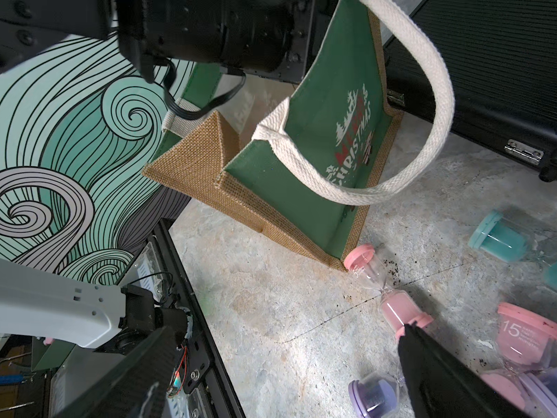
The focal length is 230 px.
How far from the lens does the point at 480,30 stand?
0.285 metres

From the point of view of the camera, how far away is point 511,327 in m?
0.207

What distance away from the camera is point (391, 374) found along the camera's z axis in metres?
0.269

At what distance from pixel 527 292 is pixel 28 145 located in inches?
30.55

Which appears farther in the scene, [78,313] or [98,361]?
[98,361]

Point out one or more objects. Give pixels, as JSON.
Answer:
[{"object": "fallen pink hourglass", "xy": [385, 290]}]

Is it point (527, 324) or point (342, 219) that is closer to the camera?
point (527, 324)

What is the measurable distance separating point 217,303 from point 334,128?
369mm

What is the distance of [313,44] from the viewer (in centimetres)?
18.2

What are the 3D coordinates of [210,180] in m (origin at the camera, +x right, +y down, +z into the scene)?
(-0.074, -0.029, 0.257)

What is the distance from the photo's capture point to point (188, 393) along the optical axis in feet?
1.310

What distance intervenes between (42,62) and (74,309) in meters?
0.399

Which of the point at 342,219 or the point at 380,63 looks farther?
the point at 342,219

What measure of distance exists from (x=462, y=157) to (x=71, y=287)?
1.737 feet

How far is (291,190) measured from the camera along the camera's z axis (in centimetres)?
21.8

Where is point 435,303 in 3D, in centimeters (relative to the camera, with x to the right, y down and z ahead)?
(18.1, 10.1, 26.9)

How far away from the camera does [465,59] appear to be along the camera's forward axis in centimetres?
28.3

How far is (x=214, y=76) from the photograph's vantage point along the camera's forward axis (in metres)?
0.280
